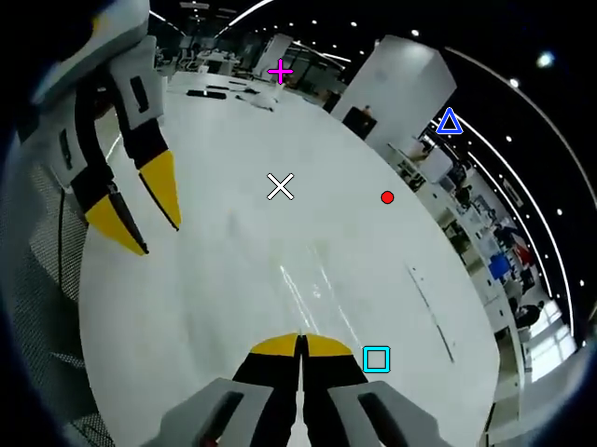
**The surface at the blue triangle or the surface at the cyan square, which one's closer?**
That would be the surface at the cyan square.

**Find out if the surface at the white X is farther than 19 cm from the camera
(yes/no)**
Yes

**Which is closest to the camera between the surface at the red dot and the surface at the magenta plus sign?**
The closer one is the surface at the red dot.

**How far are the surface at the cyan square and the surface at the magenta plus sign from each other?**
About 583.7 cm apart.

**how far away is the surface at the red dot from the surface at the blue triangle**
About 548.5 cm apart.

